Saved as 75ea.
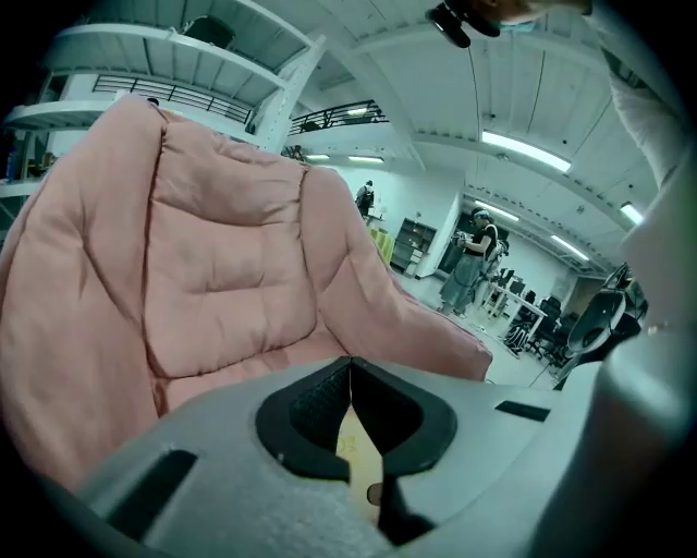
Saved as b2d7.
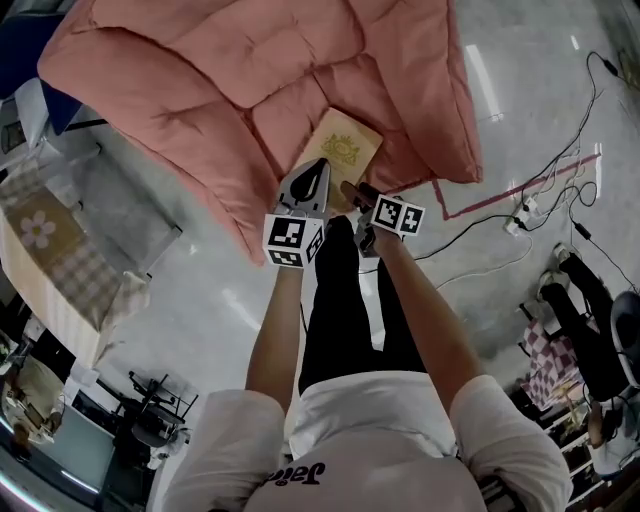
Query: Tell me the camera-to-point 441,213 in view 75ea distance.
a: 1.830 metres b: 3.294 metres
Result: b: 3.294 metres
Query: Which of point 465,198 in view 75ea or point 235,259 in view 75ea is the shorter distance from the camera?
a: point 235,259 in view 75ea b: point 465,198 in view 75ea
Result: a: point 235,259 in view 75ea
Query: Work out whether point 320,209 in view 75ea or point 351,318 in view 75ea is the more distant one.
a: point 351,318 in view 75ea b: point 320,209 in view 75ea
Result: b: point 320,209 in view 75ea
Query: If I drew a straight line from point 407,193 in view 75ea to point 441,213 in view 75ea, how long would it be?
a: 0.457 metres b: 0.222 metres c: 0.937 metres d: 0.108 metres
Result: c: 0.937 metres
